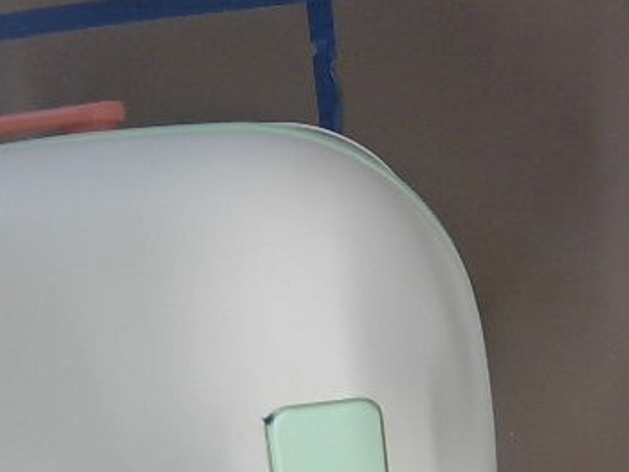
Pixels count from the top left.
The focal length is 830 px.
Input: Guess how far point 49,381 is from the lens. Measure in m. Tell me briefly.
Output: In camera coordinates, point 49,381 has a depth of 0.179m.
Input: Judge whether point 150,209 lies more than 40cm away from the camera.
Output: No.
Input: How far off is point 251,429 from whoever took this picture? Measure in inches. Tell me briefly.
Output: In this image, the depth of point 251,429 is roughly 7.0in.
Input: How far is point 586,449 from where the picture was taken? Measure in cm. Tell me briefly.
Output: Looking through the camera, point 586,449 is about 36.9cm away.
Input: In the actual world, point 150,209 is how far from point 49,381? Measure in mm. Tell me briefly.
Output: Between point 150,209 and point 49,381, the distance is 43mm.
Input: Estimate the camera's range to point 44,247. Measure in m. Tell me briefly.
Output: In this image, the depth of point 44,247 is roughly 0.177m.
